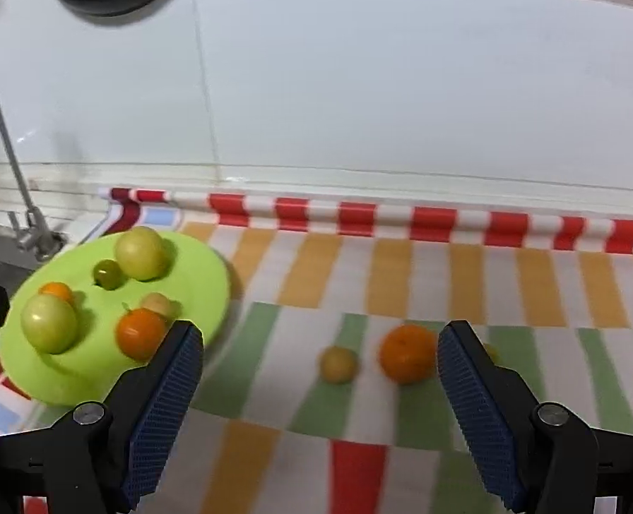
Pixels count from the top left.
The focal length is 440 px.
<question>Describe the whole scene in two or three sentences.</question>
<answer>Two dark gripper fingers reach over a surface covered with a colourful checked cloth, in front of a white wall. A green plate on the left holds several round fruits in green, orange and tan. More small round fruits, including an orange one and a tan one, lie on the cloth between the fingers.</answer>
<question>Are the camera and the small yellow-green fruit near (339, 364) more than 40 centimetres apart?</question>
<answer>No</answer>
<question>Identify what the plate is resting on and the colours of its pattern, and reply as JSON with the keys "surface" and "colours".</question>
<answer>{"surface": "checked cloth", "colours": ["red", "white", "green", "yellow-orange"]}</answer>
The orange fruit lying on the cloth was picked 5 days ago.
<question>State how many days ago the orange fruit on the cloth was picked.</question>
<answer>The orange fruit on the cloth was picked 5 days ago.</answer>
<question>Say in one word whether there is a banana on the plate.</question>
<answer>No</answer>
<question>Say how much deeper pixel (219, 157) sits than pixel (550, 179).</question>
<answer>6.9 centimetres</answer>
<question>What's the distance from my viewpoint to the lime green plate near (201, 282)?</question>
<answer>37.3 centimetres</answer>
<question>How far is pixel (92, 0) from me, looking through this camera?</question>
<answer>33.4 centimetres</answer>
